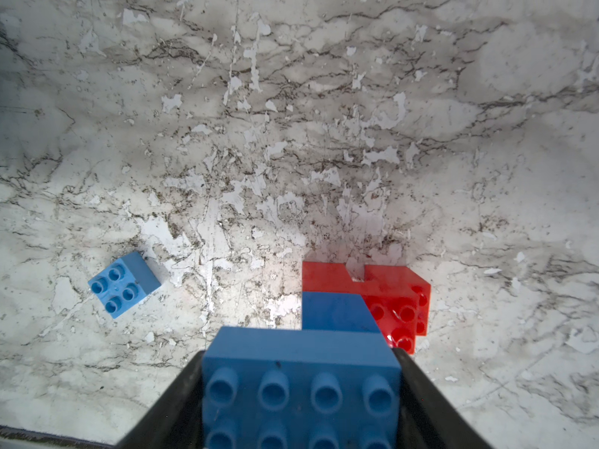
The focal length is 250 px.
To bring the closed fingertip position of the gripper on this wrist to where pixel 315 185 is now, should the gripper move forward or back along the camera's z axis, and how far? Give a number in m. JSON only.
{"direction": "forward", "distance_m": 0.089}

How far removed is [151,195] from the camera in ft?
0.61

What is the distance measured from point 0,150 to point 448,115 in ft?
1.08

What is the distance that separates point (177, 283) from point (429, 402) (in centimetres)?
18.2

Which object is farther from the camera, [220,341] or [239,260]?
[239,260]

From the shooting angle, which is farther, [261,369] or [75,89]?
[75,89]

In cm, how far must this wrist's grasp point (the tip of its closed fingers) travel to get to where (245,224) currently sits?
11.3

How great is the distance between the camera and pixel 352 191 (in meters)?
0.18

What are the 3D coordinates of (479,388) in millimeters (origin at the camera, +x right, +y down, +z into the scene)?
(142, 121, 204)

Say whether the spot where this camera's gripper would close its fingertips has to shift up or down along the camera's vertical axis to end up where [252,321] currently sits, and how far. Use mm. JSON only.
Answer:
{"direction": "down", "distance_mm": 21}

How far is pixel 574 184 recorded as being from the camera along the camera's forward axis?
0.591 ft

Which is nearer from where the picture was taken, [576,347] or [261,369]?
[261,369]

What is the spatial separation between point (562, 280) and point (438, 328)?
3.65 inches

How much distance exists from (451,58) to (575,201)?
0.13m

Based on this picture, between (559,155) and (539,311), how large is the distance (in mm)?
106

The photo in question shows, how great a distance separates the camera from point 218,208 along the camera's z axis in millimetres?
188

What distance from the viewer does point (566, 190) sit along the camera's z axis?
181 millimetres

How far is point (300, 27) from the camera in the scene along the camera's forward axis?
0.17 m

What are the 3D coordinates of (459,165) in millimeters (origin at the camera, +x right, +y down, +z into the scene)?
(113, -39, 182)

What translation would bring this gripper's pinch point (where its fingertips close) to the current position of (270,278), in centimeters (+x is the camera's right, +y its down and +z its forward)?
(-2.0, -1.1, 9.9)

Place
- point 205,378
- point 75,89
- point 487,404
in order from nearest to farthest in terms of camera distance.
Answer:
point 205,378 < point 75,89 < point 487,404

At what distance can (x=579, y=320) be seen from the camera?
0.636ft

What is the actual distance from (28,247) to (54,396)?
0.402 feet

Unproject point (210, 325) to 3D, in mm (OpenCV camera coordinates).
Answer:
(-71, 76, 200)

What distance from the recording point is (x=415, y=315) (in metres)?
0.12

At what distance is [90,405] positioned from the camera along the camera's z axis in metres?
0.21

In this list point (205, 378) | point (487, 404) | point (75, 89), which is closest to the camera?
point (205, 378)
